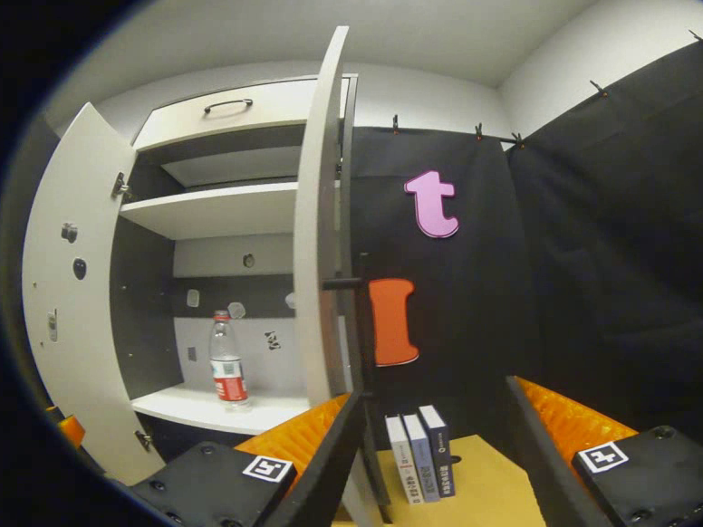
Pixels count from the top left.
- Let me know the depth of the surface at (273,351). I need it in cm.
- 62.4 cm.
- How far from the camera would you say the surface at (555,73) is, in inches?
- 40.0 in.
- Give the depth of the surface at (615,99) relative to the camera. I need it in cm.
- 45.1 cm.
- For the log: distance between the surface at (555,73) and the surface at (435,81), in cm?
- 89.7 cm.
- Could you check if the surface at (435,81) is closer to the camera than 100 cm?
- No.
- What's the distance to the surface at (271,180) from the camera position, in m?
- 0.661 m.
